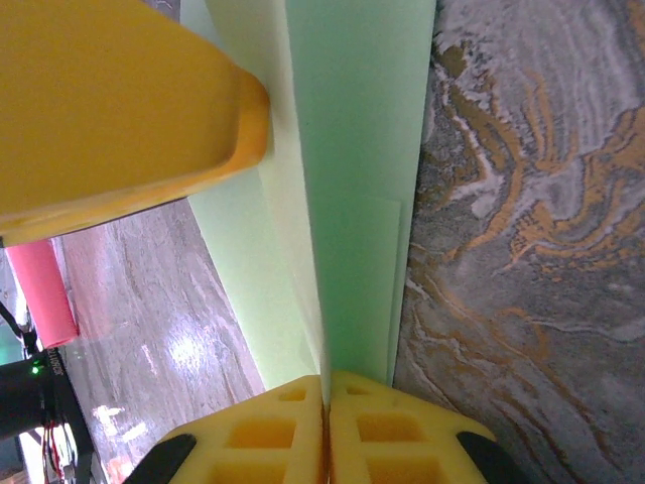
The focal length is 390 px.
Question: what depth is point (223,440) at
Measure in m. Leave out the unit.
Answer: 0.063

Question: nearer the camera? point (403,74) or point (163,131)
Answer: point (163,131)

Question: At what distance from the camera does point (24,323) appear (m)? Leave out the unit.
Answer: 0.417

